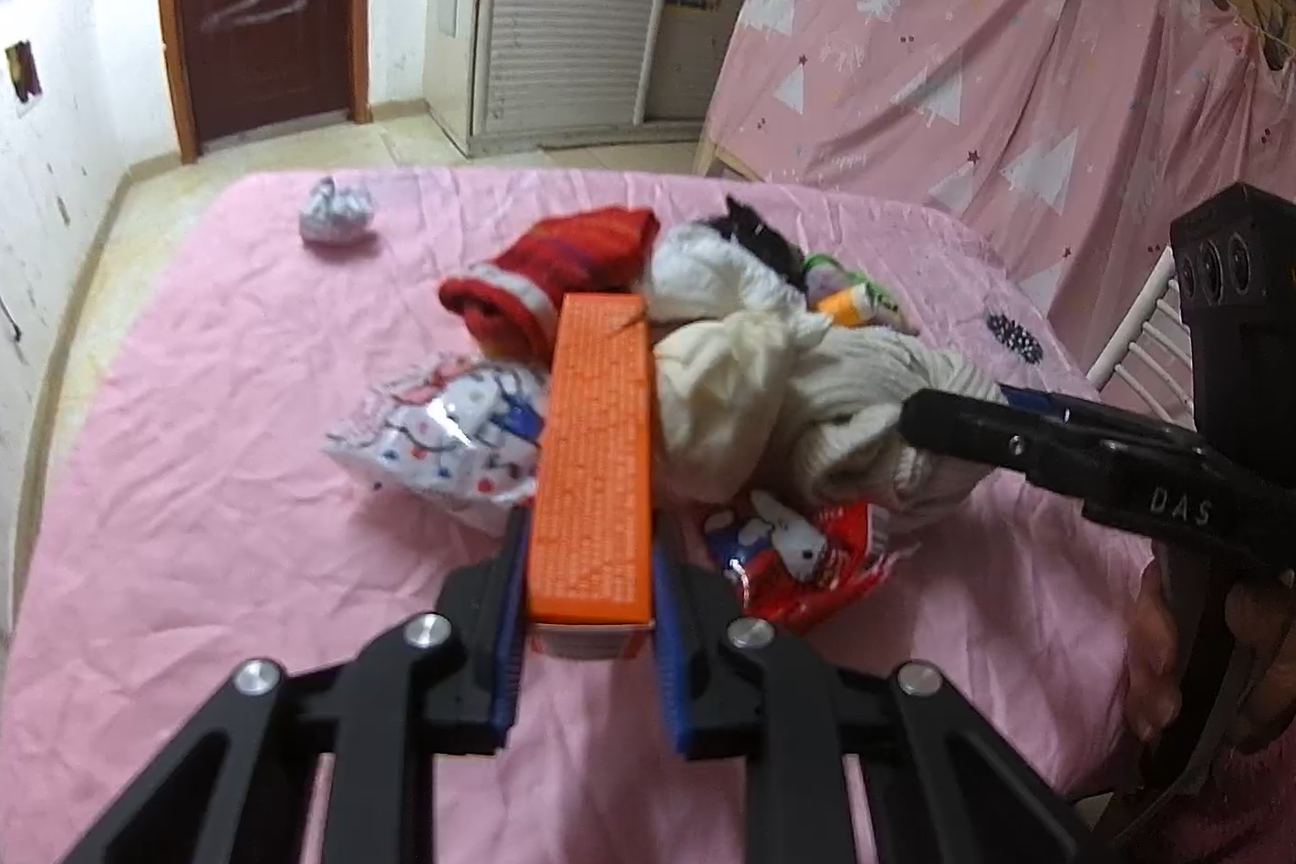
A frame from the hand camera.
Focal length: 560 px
- Suppose the crinkled white printed wrapper seen at (441, 439) leans over sideways onto the red-and-white snack wrapper seen at (798, 557). Which side of the crinkled white printed wrapper seen at (441, 439) should be propped, right or left, camera's view?
[a] left
[b] right
- b
- If I push the crinkled white printed wrapper seen at (441, 439) from its right side, will it move toward the centre or away from the centre of the photo?
[a] toward the centre
[b] away from the centre
- b
